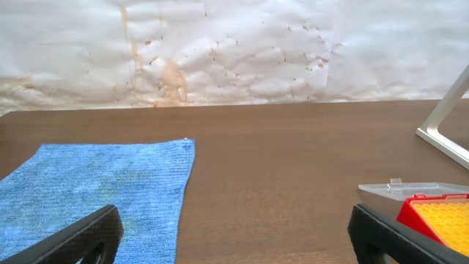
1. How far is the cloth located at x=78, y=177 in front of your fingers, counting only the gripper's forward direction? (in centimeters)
21.8
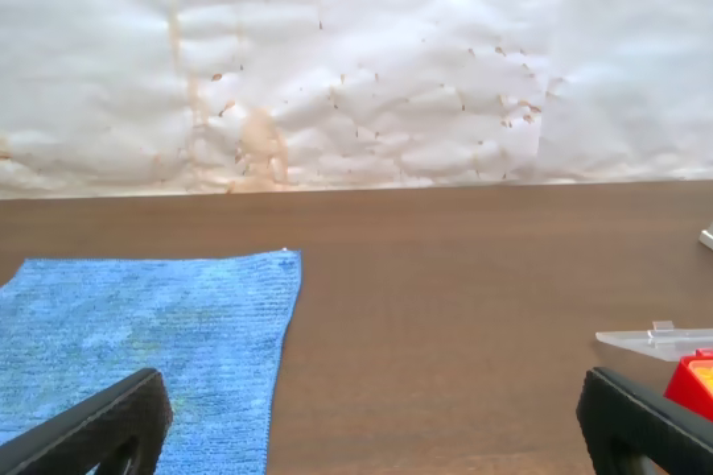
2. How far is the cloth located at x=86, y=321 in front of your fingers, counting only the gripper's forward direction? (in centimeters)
21.4
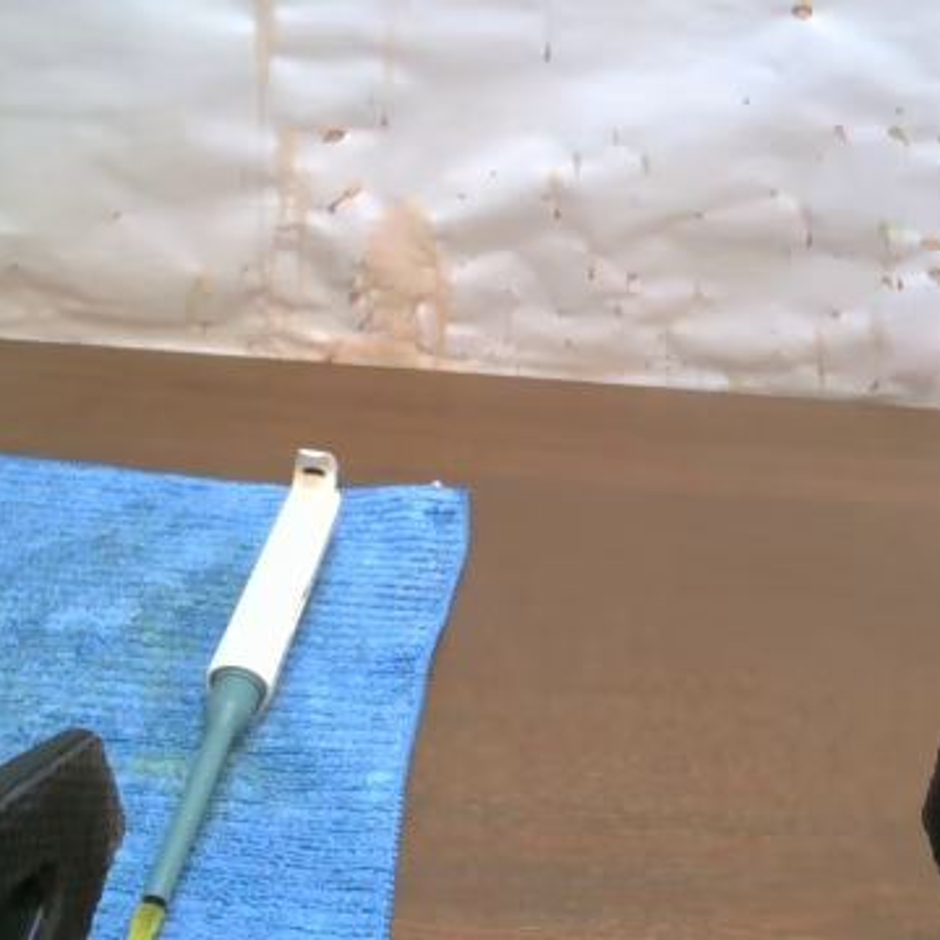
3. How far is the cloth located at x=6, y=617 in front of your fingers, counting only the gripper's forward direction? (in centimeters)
21.1
